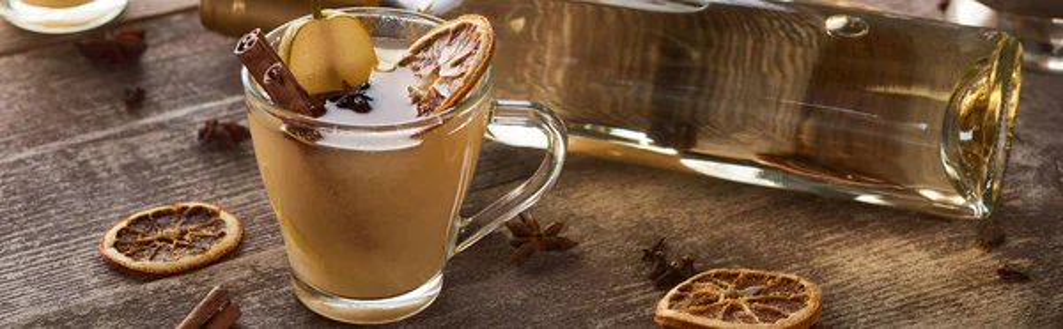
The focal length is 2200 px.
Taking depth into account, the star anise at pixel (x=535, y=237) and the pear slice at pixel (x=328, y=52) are 11.5 cm apart.
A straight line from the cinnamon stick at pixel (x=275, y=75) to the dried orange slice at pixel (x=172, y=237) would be 12.3 cm long.
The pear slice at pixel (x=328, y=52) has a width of 3.4 cm.
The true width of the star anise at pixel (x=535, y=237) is 2.6 cm.
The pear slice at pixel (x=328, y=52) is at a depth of 80.0 cm.
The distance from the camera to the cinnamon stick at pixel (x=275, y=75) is 75.6 cm.
